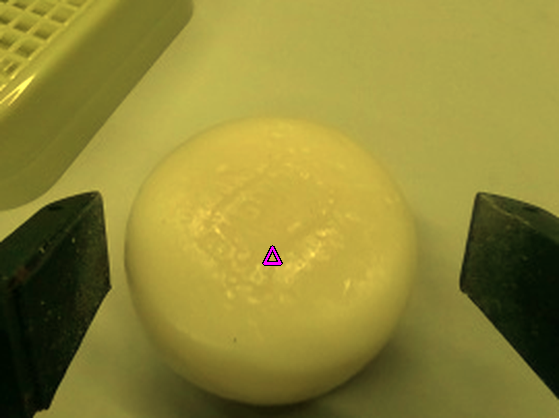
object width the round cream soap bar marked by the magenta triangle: 6.3cm
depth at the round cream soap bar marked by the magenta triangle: 9.2cm
